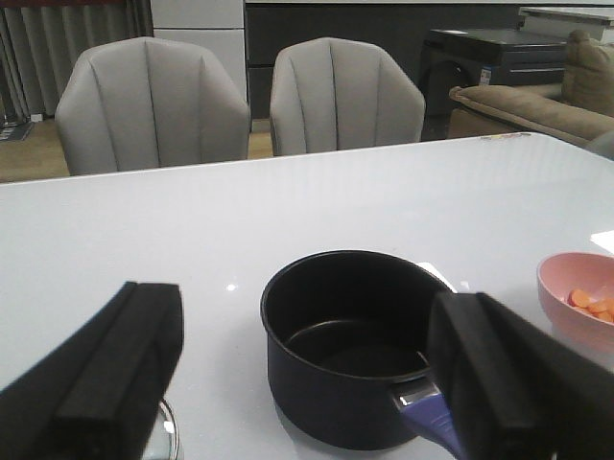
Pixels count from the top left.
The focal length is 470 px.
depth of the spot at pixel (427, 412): 0.303 metres
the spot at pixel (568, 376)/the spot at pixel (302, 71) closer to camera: the spot at pixel (568, 376)
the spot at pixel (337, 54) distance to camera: 1.372 metres
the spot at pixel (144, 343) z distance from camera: 0.083 metres
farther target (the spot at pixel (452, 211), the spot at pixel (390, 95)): the spot at pixel (390, 95)
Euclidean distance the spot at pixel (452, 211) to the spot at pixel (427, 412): 0.481 metres
